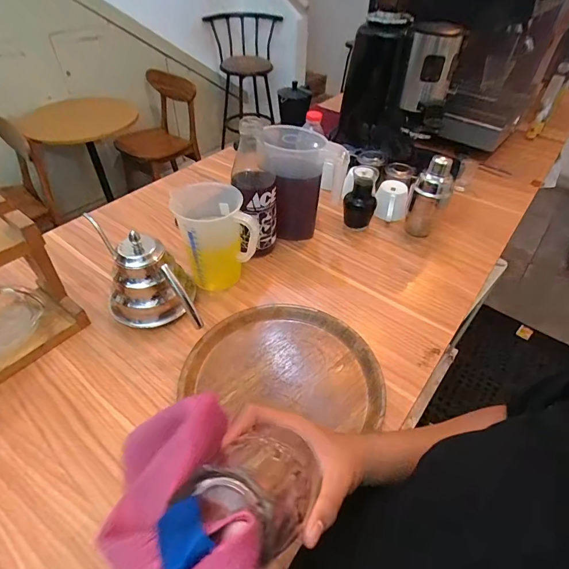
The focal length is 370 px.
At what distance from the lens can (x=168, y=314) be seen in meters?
0.611

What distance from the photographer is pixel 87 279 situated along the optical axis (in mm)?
704

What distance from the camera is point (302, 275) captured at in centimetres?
72.4

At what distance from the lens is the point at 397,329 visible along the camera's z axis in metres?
0.633

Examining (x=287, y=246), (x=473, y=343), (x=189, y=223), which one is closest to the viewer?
(x=189, y=223)

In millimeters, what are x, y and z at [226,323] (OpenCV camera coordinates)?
(-98, 65, 613)

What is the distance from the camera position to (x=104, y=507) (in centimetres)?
43.5

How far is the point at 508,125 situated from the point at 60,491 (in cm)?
133.5

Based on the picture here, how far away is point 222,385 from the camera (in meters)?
0.544

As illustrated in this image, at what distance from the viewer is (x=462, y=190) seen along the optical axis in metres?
0.955

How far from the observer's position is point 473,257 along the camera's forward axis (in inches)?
30.02

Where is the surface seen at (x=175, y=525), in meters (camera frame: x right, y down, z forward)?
(-0.058, 0.128, 0.195)

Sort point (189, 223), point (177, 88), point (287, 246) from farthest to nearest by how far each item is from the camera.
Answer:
point (177, 88) → point (287, 246) → point (189, 223)

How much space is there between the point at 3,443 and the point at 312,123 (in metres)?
0.731

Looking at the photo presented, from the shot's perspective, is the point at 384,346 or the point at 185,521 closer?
the point at 185,521

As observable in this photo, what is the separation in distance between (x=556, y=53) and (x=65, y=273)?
5.154 feet

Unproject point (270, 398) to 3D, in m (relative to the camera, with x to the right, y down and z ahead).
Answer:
(-0.019, 0.164, 0.526)

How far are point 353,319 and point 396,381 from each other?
0.434 ft

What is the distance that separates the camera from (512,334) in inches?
70.14

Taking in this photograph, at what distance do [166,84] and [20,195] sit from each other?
122.9cm

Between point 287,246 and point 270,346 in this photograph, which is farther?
point 287,246

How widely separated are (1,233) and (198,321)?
28.6cm

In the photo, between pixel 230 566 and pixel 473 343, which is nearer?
pixel 230 566
